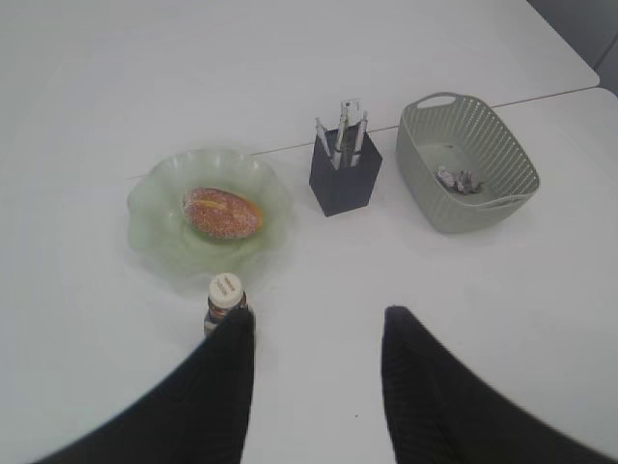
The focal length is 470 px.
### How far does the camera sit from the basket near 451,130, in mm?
Maybe 806 mm.

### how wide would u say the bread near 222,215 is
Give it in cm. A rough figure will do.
6 cm

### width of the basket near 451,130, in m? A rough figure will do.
Something like 0.17 m.

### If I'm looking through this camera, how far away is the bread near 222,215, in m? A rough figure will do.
It's roughly 0.63 m from the lens.

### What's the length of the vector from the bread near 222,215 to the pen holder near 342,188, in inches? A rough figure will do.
I'd say 7 in.

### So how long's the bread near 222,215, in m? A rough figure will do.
My estimate is 0.11 m.

